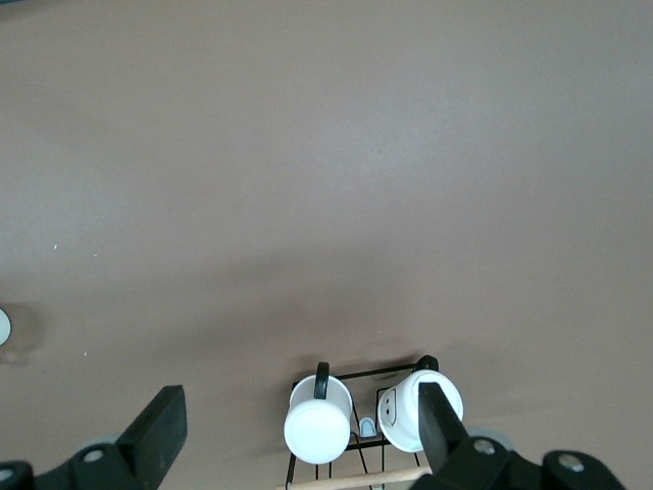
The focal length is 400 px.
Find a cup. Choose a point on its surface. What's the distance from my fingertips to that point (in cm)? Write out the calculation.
Where the fingertips would meet: pixel (303, 390), depth ≈ 16.4 cm
Cup: pixel (316, 428), depth ≈ 51.6 cm
Ahead = object depth - fingertip depth = 51.6 - 16.4 = 35.2 cm
Right of the fingertips ≈ -0.5 cm
Down from the fingertips ≈ 17.9 cm
Total distance = sqrt(ahead^2 + right^2 + down^2) = sqrt(35.2^2 + (-0.5)^2 + 17.9^2) = 39.5 cm
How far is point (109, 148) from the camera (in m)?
0.61
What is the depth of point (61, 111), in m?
0.60
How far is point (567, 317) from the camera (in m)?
0.63
